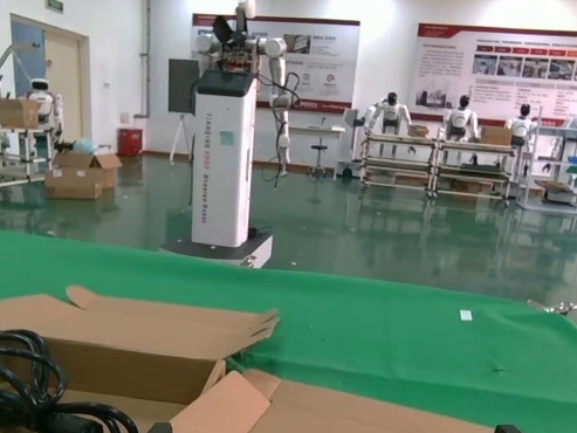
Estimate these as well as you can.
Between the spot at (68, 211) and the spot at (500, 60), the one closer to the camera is the spot at (68, 211).
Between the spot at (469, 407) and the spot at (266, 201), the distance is 4.66 m.
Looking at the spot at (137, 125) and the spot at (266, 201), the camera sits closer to the spot at (266, 201).
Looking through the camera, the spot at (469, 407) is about 0.46 m away.
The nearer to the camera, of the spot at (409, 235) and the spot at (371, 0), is the spot at (409, 235).
